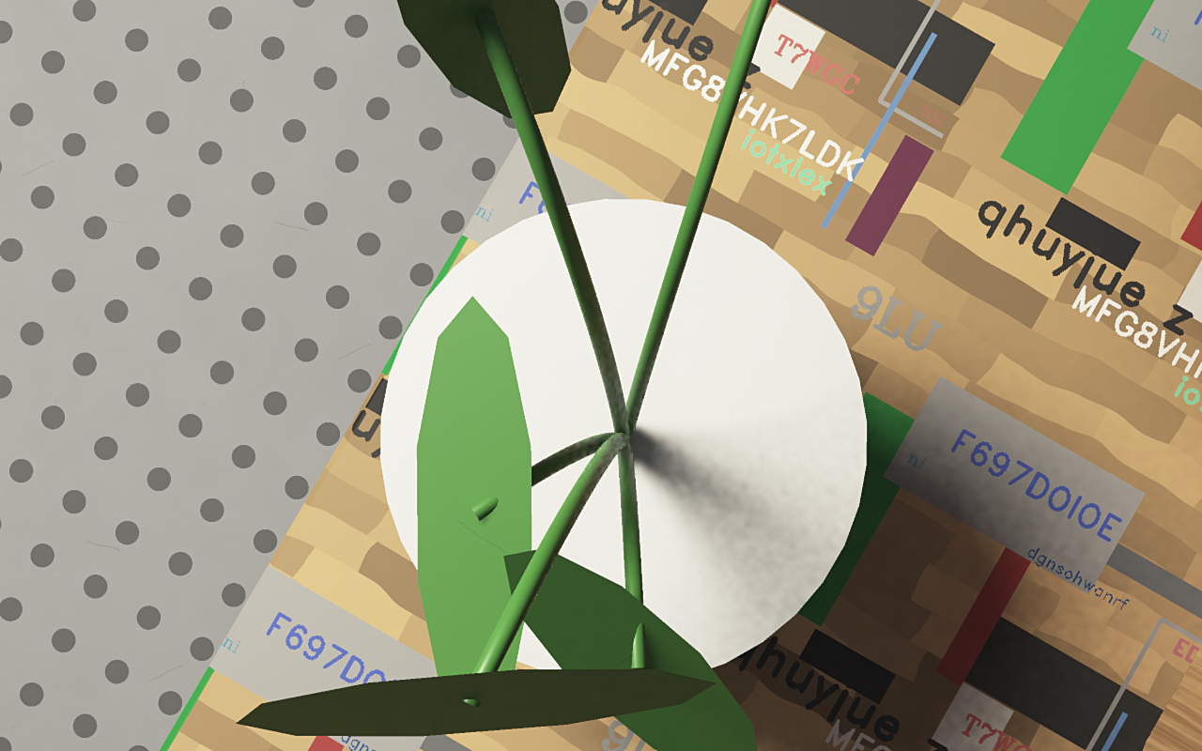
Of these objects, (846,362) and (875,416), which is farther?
(875,416)

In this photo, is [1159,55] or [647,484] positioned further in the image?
[1159,55]

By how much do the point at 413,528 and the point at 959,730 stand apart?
20.6 cm

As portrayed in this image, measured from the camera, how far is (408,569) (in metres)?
0.803

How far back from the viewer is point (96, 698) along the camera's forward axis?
54.98 inches

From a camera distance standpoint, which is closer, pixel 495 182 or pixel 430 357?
pixel 430 357

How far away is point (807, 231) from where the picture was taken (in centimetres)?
81.0

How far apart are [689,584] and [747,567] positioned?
16 millimetres

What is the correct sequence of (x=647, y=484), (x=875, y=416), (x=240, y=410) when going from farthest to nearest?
(x=240, y=410), (x=875, y=416), (x=647, y=484)

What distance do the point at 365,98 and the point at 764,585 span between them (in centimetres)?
78.2

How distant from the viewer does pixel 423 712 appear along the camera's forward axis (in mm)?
478

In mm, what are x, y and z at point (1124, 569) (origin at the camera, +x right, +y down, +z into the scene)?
(161, 60, 802)

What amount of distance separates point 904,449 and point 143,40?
0.737 meters

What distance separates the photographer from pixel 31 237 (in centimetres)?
141.6

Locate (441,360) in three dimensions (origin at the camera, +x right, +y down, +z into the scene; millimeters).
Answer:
(-34, -3, 560)

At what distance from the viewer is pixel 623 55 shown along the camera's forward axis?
32.08 inches

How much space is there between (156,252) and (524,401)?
29.96 inches

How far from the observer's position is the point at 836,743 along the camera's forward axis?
798 mm

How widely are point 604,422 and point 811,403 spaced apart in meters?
0.055

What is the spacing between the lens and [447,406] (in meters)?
0.560

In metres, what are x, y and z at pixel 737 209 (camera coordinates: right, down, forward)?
(0.043, -0.052, 0.811)

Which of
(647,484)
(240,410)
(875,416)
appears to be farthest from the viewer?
(240,410)

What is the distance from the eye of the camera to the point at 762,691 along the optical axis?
2.624ft
